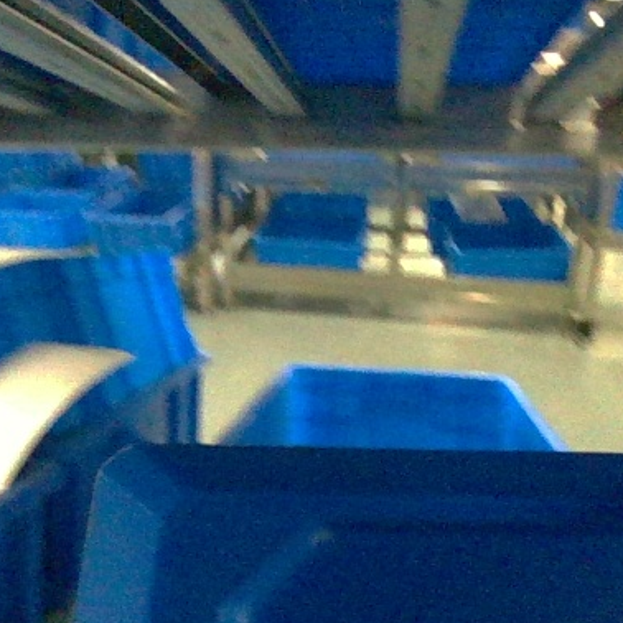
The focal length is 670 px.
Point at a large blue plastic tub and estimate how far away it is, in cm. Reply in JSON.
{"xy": [320, 406], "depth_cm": 95.9}
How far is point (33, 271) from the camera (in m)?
0.589
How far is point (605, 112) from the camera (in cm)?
74.4
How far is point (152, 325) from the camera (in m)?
0.809
